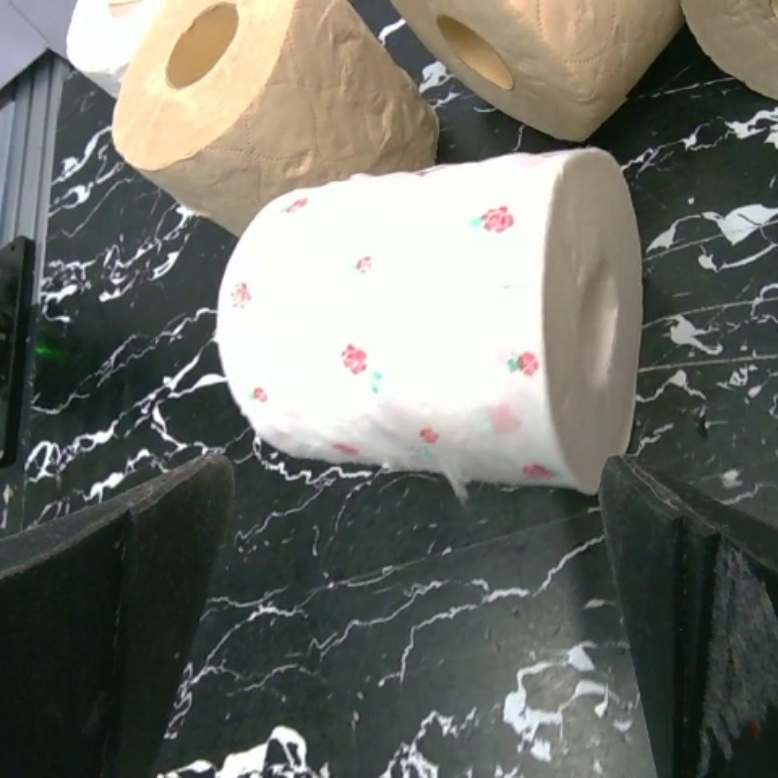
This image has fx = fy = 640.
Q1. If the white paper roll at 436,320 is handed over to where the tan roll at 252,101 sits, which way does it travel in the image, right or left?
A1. left

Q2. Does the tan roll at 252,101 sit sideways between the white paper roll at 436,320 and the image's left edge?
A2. yes

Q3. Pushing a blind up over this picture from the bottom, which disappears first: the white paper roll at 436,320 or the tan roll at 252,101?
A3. the white paper roll

